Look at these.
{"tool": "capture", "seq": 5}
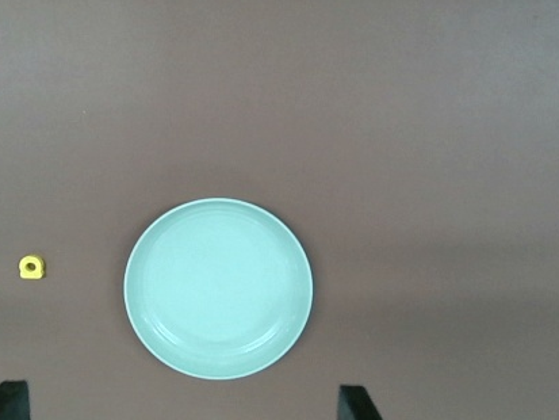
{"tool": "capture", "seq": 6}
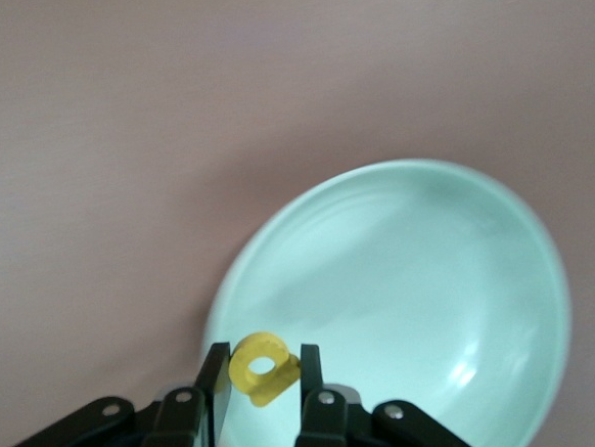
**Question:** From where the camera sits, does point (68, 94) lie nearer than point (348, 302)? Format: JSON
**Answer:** {"answer": true}

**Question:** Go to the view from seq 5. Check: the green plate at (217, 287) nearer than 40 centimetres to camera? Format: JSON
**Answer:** {"answer": false}

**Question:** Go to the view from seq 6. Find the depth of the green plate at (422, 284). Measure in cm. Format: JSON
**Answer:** {"answer_cm": 22.4}

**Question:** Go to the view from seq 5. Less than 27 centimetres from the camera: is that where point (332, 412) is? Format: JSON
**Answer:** {"answer": false}

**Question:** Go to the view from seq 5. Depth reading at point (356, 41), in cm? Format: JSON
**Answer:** {"answer_cm": 54.3}

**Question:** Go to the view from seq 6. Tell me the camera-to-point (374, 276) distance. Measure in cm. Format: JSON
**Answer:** {"answer_cm": 21.8}

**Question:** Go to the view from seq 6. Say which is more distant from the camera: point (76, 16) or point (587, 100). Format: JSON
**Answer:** {"answer": "point (587, 100)"}

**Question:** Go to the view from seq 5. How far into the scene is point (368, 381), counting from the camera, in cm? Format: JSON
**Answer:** {"answer_cm": 60.4}

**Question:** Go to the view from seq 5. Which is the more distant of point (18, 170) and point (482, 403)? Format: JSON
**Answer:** {"answer": "point (482, 403)"}

